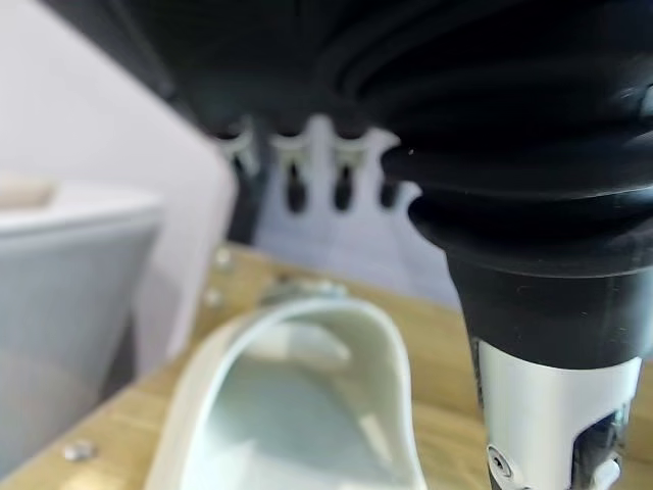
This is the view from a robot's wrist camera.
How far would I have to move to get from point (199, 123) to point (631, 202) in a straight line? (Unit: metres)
About 0.118 m apart.
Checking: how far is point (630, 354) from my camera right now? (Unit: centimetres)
About 7.8 cm from the camera.
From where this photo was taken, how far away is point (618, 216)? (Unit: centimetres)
It's 6.1 cm away.
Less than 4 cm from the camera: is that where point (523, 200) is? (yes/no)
No.
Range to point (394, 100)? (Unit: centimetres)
Looks like 6.6 cm.
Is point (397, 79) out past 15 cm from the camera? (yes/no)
No.
